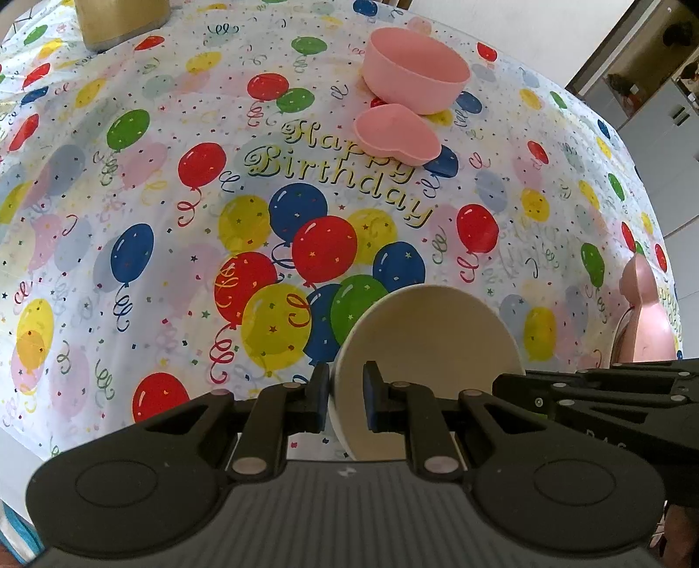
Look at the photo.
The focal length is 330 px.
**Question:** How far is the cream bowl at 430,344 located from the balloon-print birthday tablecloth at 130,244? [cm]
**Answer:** Straight line: 21.3 cm.

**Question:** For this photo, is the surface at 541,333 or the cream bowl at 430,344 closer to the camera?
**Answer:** It's the cream bowl at 430,344.

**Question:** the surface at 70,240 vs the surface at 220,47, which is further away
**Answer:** Looks like the surface at 220,47.

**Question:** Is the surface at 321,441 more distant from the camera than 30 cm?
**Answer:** no

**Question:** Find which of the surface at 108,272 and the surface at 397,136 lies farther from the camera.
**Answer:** It would be the surface at 397,136.

